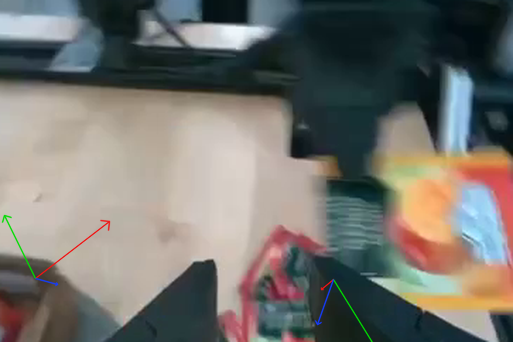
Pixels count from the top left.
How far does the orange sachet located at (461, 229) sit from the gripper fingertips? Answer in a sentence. Distance is 9.9 cm.
